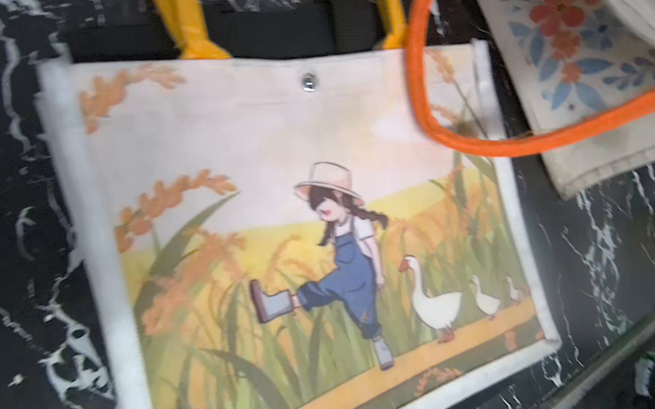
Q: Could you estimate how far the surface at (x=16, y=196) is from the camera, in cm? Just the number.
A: 20.6
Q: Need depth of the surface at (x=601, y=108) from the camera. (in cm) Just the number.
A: 36.1
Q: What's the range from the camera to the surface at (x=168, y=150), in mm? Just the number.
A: 214
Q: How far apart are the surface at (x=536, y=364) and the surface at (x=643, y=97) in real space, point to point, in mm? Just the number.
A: 222
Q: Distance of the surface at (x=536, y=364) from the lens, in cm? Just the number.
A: 34.5
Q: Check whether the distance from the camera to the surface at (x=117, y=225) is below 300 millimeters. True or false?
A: true
